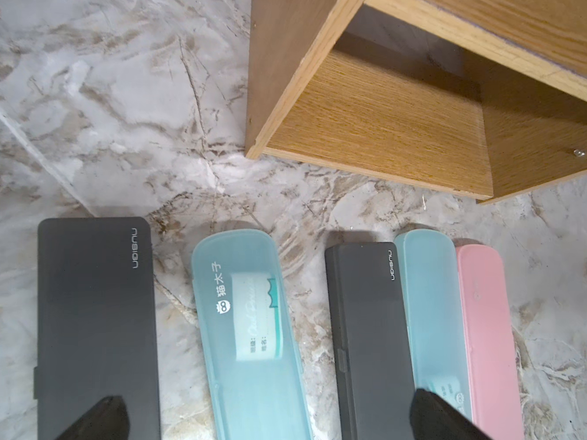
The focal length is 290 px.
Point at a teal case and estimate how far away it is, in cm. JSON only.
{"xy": [252, 358], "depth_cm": 23.3}
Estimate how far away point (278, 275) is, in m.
0.252
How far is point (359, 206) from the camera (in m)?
0.316
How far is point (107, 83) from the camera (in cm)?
24.7
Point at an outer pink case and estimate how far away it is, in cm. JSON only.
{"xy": [489, 341], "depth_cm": 33.1}
